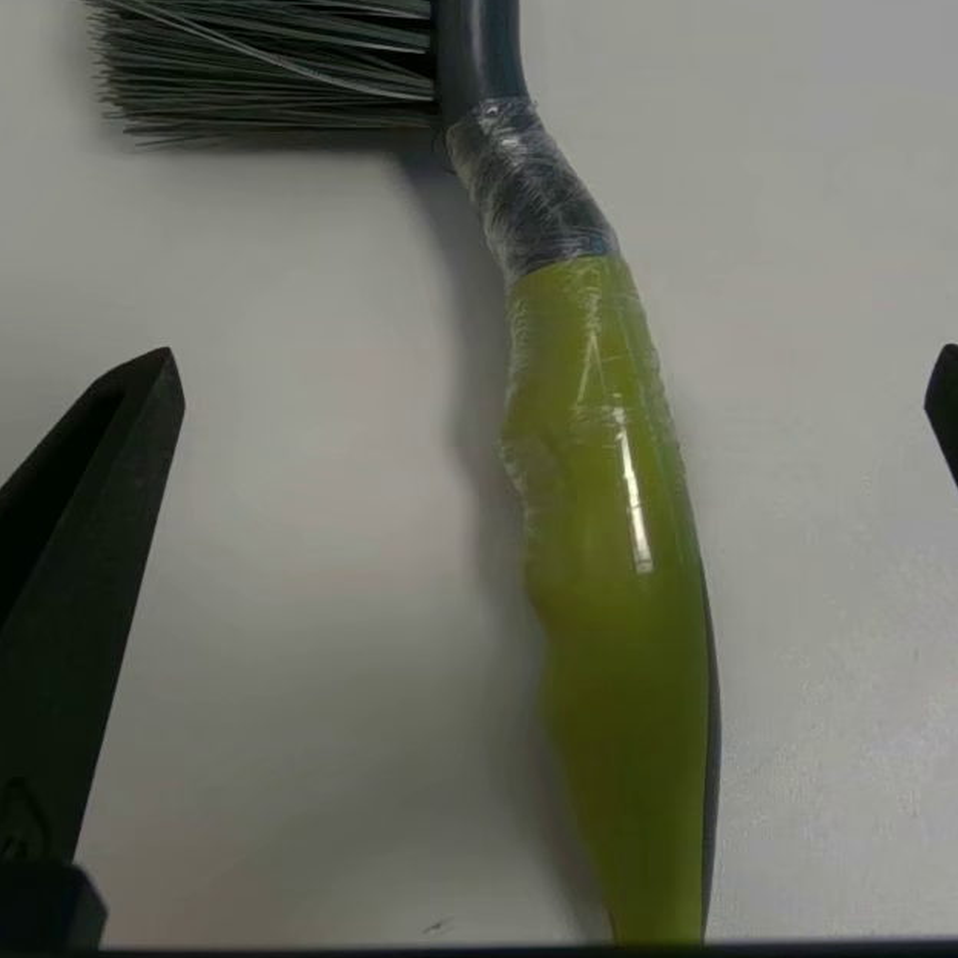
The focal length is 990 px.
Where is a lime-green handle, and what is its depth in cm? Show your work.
Pixel: (591, 438)
Edge pixels: (538, 614), (703, 588)
Apparent span = √((703 − 538)² + (614 − 588)²) = 167 px
True span ≈ 2.6 cm
Depth = focal length × true span ÷ apparent span = 990 × 2.6 ÷ 167 = 15.4 cm
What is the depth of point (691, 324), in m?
0.188
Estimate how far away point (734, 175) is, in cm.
19.5
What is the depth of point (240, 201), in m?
0.195
